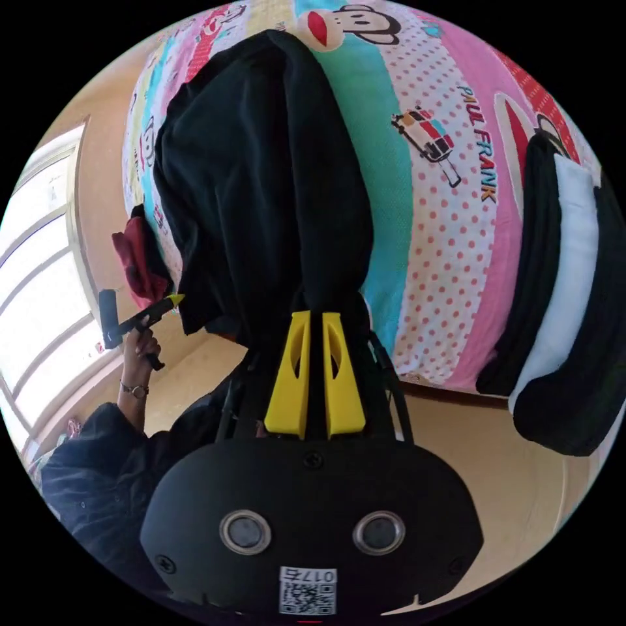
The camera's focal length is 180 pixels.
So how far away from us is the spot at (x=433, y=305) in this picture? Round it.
Approximately 0.20 m.
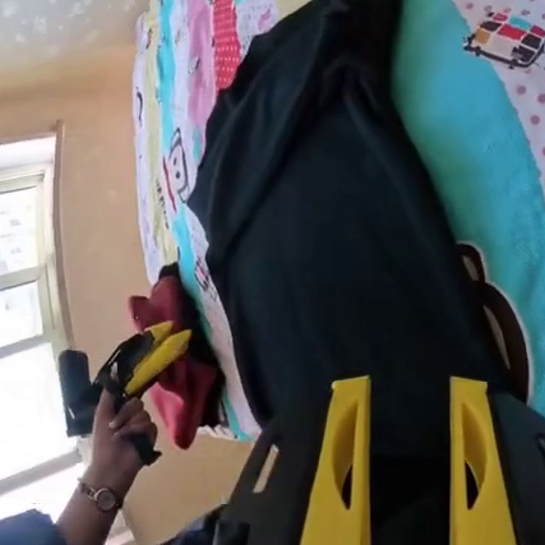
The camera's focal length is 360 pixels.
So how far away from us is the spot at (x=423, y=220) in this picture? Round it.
Approximately 0.29 m.
